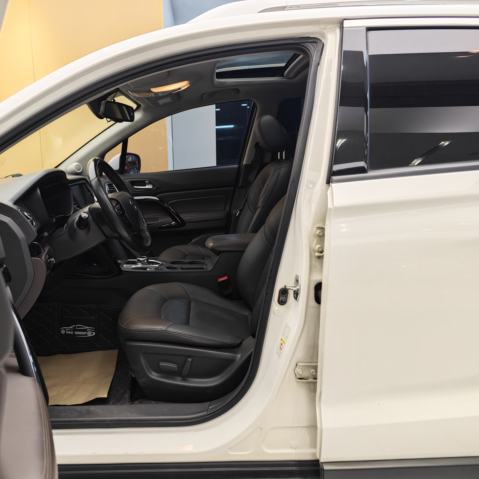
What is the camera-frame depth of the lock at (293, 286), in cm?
111.8
